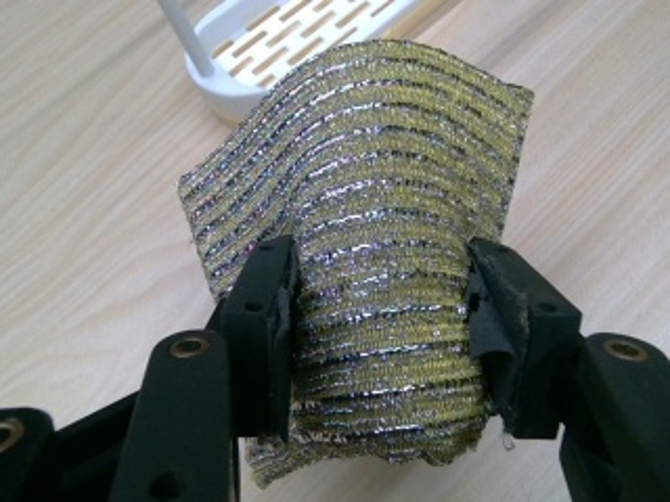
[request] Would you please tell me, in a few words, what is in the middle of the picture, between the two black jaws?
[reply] A sparkly striped scouring cloth
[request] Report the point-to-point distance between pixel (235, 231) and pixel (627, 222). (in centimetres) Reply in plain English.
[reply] Going straight from pixel (235, 231) to pixel (627, 222) covers 15.5 cm.
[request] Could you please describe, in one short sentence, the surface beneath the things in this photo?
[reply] It is a light surface with a wood-grain pattern.
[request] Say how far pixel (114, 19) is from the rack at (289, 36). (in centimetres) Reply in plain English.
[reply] The real-world distance between pixel (114, 19) and the rack at (289, 36) is approximately 12.6 cm.
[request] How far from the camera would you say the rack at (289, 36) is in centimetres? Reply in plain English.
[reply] The distance from the camera to the rack at (289, 36) is 22.8 cm.
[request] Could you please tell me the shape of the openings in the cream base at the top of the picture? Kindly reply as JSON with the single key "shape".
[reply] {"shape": "elongated slots"}
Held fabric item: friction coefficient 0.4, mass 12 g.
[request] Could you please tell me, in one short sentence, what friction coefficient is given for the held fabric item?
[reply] The friction coefficient given for the held fabric item is 0.4.
